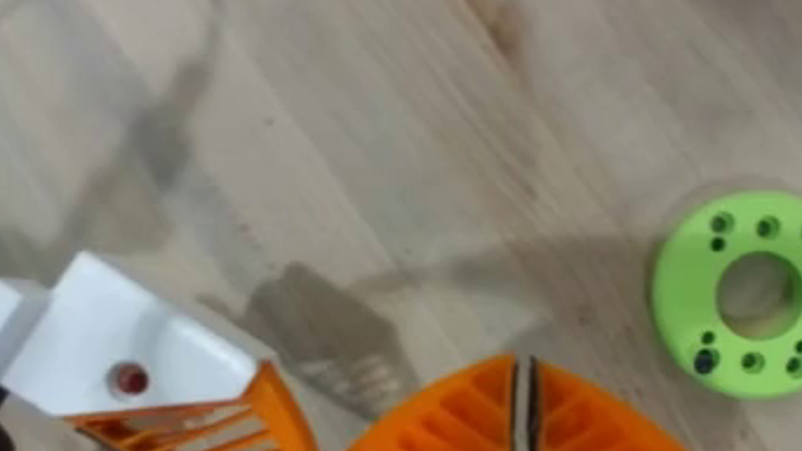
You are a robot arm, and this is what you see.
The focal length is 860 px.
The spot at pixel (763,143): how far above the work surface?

Its height is 0.0 centimetres.

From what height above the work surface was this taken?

It's 38.5 centimetres up.

